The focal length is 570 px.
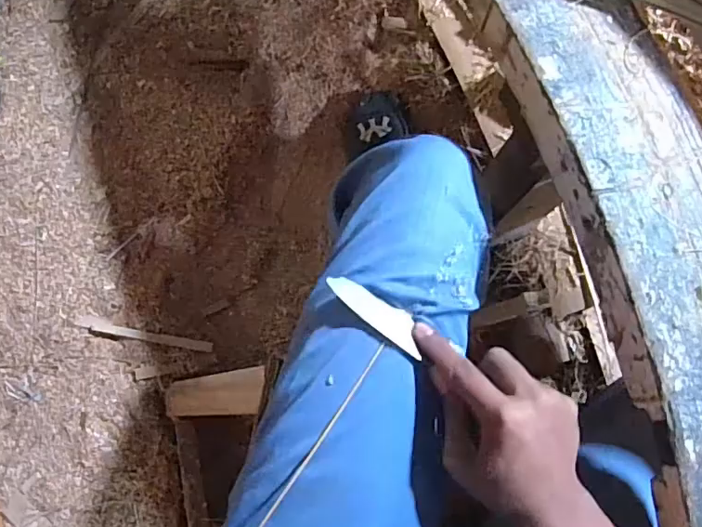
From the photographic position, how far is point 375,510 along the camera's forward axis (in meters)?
0.370

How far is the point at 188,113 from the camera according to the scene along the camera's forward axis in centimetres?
99.0

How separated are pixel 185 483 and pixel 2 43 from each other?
1.019m

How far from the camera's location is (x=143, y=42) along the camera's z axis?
103.6 cm

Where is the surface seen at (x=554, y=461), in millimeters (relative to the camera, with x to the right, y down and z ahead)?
(141, 130, 354)

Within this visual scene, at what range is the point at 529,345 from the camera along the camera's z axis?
0.770m

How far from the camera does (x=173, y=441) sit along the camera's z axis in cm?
79.0

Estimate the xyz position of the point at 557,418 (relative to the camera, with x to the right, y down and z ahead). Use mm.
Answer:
(142, 101, 360)

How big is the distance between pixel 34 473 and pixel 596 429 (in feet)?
2.948

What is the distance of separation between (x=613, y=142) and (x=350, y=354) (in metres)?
0.245

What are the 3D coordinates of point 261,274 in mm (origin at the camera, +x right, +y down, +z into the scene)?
(-148, 17, 949)

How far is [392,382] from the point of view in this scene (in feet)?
1.276

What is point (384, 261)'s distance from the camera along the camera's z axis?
1.335ft

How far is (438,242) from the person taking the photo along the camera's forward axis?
0.409m

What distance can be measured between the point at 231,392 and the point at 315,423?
34.3 centimetres

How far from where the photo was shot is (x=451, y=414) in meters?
0.373
